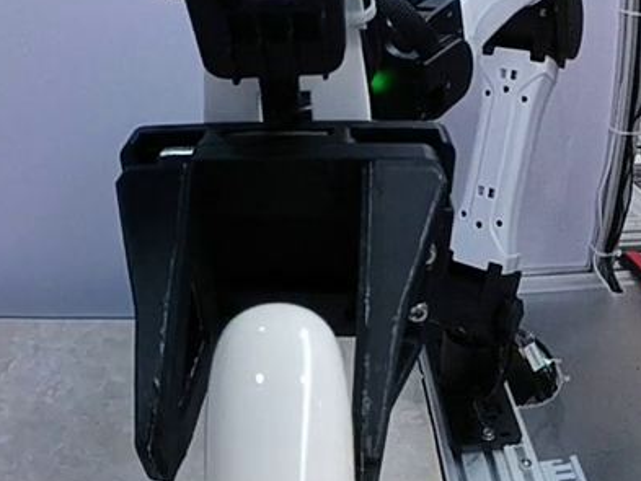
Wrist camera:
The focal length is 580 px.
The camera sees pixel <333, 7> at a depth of 0.12m.
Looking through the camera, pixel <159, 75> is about 0.64m away.
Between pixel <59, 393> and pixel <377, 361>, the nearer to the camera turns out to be pixel <377, 361>.
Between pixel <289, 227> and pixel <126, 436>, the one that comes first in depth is pixel <289, 227>.
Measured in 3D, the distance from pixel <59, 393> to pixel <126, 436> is 0.11m.
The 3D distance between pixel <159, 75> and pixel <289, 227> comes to 0.55m.
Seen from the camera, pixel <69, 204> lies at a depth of 0.71m.
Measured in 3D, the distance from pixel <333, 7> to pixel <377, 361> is 0.08m.
